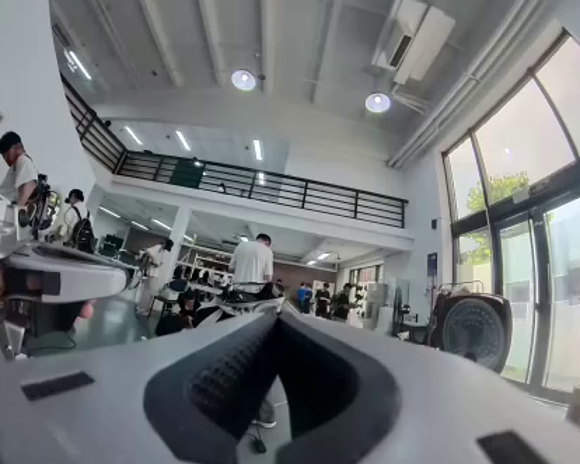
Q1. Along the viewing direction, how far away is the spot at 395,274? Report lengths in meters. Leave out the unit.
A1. 5.143

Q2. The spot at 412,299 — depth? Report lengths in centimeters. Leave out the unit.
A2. 422.2

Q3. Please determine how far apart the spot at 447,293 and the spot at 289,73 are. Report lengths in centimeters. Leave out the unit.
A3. 587.3

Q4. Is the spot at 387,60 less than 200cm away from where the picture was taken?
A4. nope

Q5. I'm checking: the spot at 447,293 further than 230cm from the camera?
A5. yep

